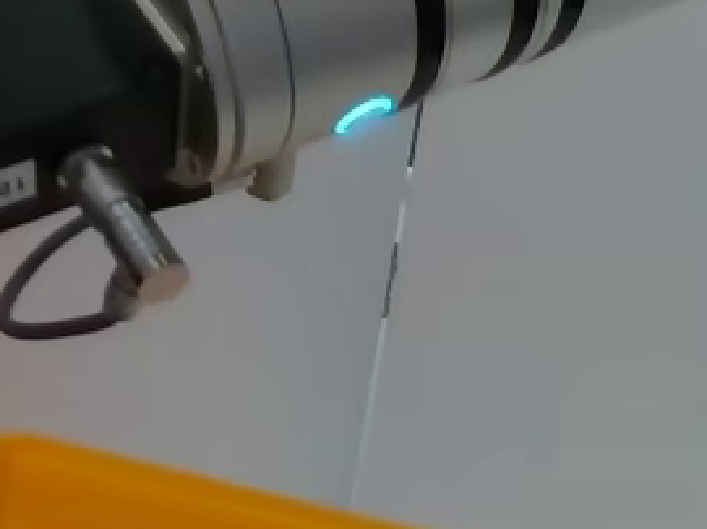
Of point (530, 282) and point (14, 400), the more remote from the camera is point (530, 282).
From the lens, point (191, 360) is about 29.5 inches away.
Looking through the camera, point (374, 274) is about 34.9 inches away.
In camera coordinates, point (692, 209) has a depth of 32.5 inches.
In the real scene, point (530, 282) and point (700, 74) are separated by 5.6 inches, point to point.
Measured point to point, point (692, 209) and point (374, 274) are 7.1 inches apart.
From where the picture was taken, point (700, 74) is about 32.5 inches away.
